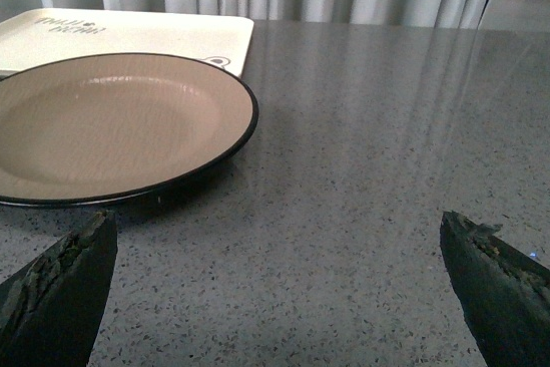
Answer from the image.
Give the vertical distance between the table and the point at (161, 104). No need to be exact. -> ~25 millimetres.
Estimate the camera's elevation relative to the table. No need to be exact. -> ~182 millimetres.
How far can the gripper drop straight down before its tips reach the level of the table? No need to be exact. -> ~112 millimetres.
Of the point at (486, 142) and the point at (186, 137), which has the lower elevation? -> The point at (486, 142).
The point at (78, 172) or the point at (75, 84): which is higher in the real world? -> The point at (75, 84).
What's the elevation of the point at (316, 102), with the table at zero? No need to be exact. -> ~0 millimetres.
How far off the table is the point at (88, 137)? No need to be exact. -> ~19 millimetres.
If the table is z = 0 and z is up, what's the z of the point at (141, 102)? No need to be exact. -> ~24 millimetres.
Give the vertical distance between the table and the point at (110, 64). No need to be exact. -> ~47 millimetres.
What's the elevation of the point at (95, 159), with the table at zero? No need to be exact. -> ~16 millimetres.
